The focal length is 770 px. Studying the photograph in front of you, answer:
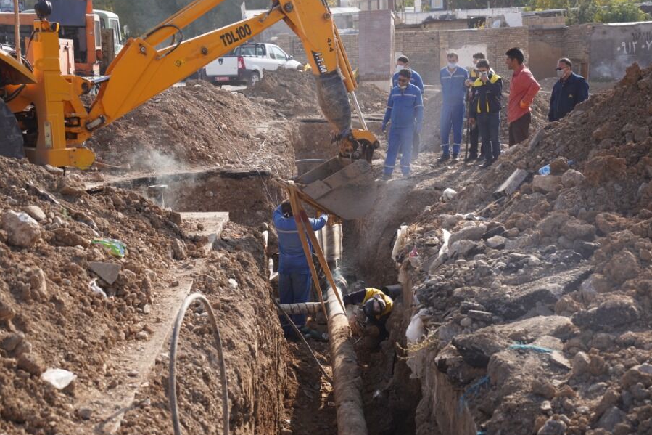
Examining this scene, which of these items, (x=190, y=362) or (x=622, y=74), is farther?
(x=622, y=74)

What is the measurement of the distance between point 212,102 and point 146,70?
7.50 meters

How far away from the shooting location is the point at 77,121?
27.0ft

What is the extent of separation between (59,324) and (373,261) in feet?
24.4

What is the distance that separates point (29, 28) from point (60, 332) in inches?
756

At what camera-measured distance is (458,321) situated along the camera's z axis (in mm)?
5546

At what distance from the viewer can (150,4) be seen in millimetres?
39462

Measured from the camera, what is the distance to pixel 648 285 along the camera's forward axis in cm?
482

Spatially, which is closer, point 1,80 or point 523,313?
point 523,313

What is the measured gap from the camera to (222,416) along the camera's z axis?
4.72 m

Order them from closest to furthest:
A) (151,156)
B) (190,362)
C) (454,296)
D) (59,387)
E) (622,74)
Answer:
(59,387)
(190,362)
(454,296)
(151,156)
(622,74)

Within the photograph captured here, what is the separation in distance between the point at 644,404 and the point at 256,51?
79.7 ft

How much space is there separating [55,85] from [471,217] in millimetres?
4517

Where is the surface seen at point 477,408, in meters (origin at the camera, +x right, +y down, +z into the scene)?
(0.88, 1.11, 4.51)

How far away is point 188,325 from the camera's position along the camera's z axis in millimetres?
5167

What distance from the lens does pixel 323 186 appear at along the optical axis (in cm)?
821

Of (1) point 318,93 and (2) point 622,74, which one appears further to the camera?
(2) point 622,74

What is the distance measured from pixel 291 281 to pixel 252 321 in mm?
3086

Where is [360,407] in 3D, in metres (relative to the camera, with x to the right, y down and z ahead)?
(0.30, 1.62, 6.63)

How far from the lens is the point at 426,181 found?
469 inches

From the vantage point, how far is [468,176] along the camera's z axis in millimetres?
11942

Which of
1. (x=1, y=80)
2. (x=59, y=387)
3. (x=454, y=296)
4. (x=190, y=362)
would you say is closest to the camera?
(x=59, y=387)

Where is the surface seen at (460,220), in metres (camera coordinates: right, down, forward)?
(1.44, 0.03, 8.33)
